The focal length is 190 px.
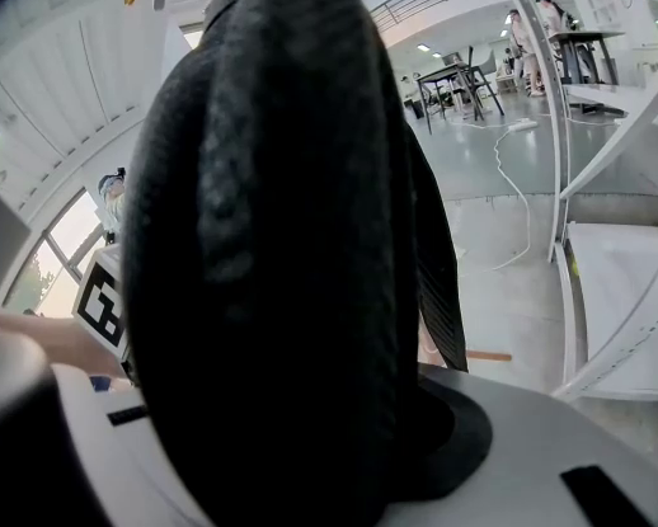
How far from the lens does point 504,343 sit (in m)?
0.454

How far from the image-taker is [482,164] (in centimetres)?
81.0

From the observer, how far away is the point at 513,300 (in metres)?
0.521

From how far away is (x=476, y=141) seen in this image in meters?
1.083

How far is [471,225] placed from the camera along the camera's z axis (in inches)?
28.45

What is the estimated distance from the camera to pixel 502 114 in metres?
1.328

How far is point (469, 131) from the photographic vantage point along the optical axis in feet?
4.430

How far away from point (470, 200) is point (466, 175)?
0.889 feet

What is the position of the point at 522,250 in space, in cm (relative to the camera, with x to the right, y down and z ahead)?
(82.2, -5.8, 58.5)

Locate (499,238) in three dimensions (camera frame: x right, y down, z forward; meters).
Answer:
(0.740, -0.115, 0.646)

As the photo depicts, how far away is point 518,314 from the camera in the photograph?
478 mm

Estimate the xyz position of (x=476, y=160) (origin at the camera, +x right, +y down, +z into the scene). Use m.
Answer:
(0.869, -0.626, 0.869)

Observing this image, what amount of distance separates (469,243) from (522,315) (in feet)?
1.389

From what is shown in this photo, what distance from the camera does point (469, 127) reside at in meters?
1.457
